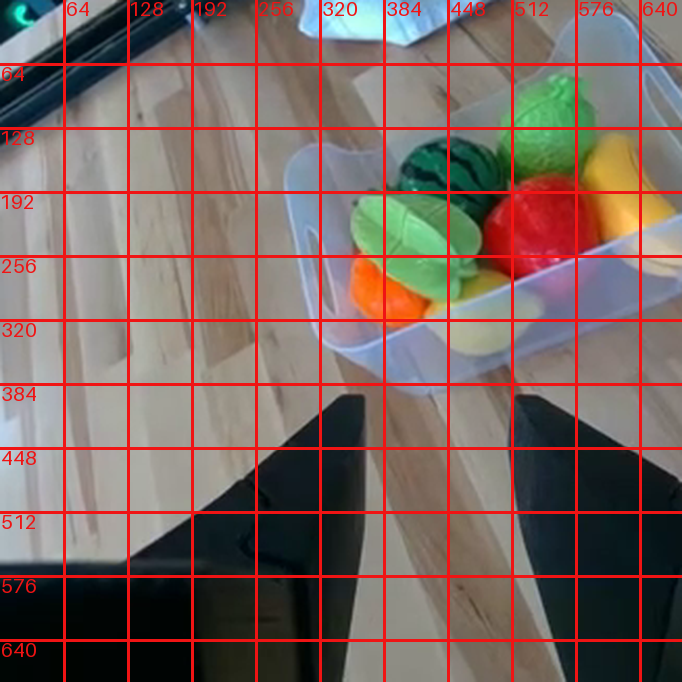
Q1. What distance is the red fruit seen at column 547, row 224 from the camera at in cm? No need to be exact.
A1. 32 centimetres

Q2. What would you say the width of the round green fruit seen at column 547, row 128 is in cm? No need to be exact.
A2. 5 centimetres

